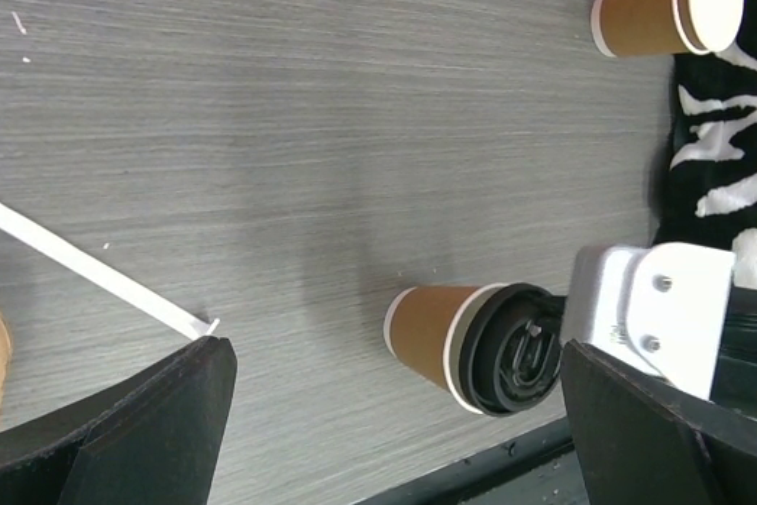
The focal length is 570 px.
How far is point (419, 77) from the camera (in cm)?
42.9
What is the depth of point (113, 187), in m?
0.317
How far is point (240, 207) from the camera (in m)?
0.361
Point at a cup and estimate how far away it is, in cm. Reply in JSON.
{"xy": [679, 6], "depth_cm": 45.7}
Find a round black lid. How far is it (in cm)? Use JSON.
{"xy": [513, 350], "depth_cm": 33.9}
